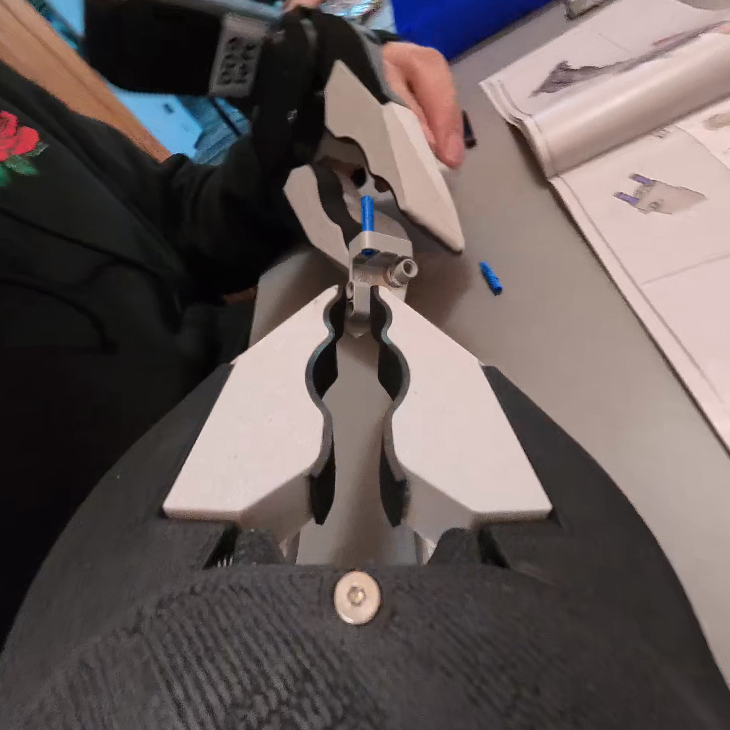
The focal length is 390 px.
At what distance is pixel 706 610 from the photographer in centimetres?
11.7

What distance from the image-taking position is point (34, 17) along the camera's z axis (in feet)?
2.005

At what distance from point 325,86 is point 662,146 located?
6.94 inches

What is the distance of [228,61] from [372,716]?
0.247 meters

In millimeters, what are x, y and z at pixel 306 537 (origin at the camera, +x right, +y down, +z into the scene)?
(-28, 77, 191)

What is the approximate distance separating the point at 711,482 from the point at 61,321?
1.053 ft

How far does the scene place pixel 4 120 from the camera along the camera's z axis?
25.9cm

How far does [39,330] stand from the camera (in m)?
0.227

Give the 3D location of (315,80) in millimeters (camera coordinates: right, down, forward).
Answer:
(-24, -139, 175)

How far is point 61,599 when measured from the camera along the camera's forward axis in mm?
56

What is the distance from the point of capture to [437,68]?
0.606 ft

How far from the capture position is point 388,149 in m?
0.148

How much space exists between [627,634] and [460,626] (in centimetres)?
2.2

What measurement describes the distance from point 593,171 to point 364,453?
0.198 m

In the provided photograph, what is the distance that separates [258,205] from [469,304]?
20.4 cm

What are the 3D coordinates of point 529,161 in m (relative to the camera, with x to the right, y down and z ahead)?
(0.109, -0.137, 0.250)

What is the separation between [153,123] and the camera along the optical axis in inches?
142.87

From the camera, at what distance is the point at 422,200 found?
5.73 inches
